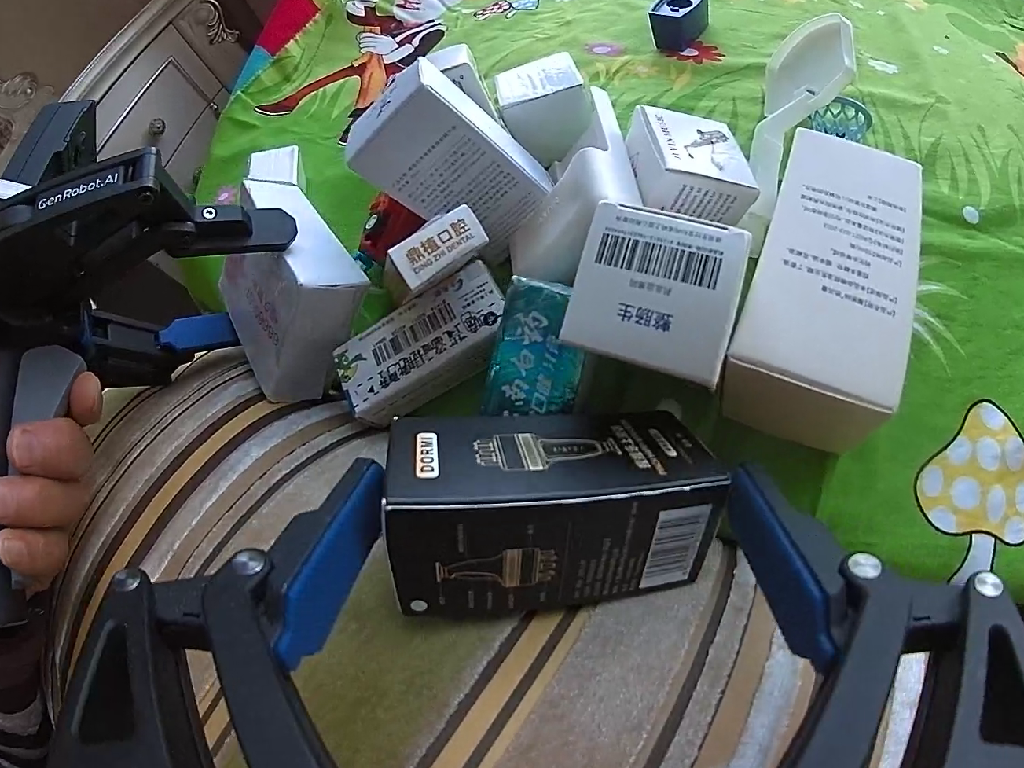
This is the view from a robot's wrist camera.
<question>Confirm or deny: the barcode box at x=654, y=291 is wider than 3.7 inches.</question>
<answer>nope</answer>
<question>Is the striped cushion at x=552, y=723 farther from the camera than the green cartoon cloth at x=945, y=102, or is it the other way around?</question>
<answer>That would be the green cartoon cloth.</answer>
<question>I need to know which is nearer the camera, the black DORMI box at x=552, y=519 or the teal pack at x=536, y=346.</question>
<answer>The black DORMI box is nearer.</answer>
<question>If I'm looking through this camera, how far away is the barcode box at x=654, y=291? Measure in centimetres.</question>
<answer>11.4 centimetres or so.</answer>
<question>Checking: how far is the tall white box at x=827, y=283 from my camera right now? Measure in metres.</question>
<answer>0.121 metres, roughly.</answer>
